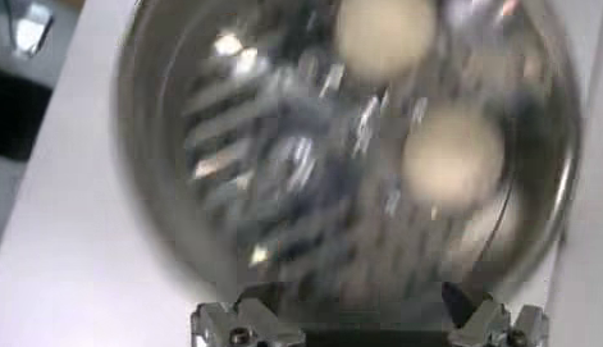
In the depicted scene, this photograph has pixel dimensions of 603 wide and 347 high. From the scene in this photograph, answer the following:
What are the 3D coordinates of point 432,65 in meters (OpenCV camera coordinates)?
(0.101, -0.083, 0.324)

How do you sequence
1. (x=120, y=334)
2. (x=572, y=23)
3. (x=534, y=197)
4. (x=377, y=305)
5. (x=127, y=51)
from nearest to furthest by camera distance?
1. (x=127, y=51)
2. (x=534, y=197)
3. (x=377, y=305)
4. (x=120, y=334)
5. (x=572, y=23)

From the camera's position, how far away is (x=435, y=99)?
12.74 inches

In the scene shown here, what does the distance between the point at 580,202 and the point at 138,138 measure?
498 mm

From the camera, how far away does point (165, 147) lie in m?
0.30

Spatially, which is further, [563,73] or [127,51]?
[563,73]

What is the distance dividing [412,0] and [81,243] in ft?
1.26

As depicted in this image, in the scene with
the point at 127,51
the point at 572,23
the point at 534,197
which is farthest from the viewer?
the point at 572,23

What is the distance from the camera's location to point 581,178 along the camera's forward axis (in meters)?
0.49

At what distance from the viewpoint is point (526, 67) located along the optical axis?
0.29 meters

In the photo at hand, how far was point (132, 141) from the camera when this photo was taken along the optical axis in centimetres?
26.2

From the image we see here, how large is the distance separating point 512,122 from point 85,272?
1.377 feet

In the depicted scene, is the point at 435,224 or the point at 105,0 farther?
the point at 105,0

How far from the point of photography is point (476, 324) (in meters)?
0.15

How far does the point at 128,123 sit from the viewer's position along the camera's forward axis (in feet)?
0.83

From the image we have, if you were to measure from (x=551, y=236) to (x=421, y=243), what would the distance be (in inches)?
3.58

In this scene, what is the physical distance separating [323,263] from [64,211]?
0.29 metres

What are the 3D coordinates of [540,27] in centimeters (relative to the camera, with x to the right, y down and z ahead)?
(16.4, -10.0, 27.9)

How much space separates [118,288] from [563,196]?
1.352ft

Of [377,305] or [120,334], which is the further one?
[120,334]

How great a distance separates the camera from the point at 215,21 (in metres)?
0.31

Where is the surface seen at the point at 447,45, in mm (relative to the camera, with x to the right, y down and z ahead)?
(113, -99, 322)

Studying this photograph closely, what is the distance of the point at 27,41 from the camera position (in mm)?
977
